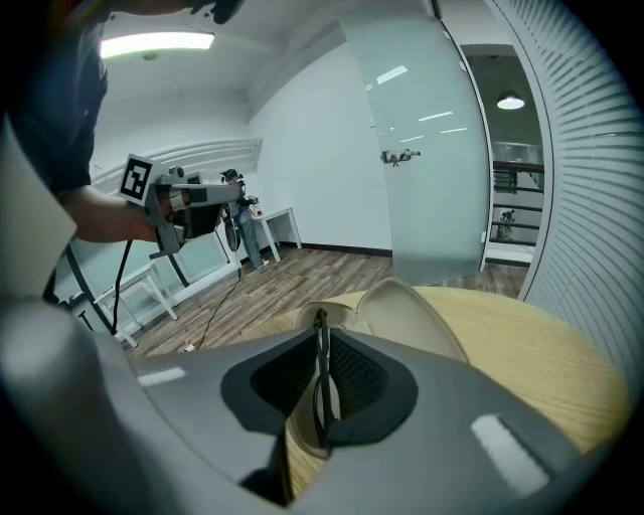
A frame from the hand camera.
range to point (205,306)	161 centimeters
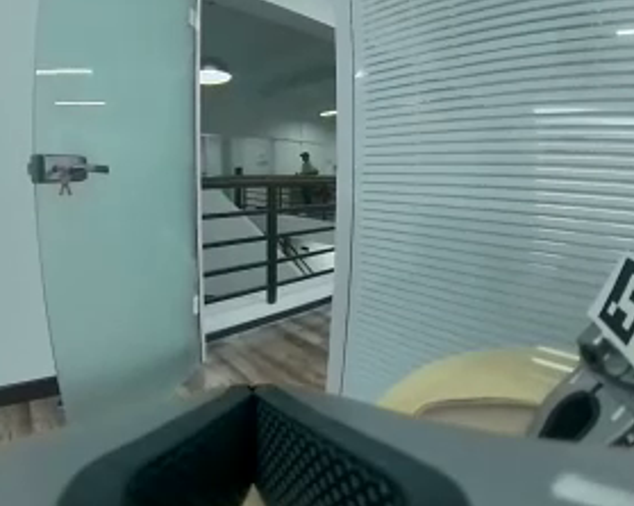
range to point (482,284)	73 centimeters
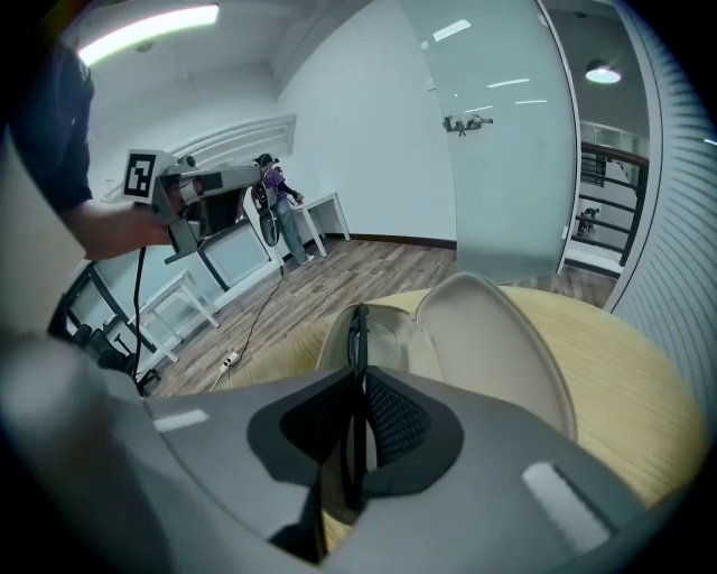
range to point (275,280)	223 centimeters
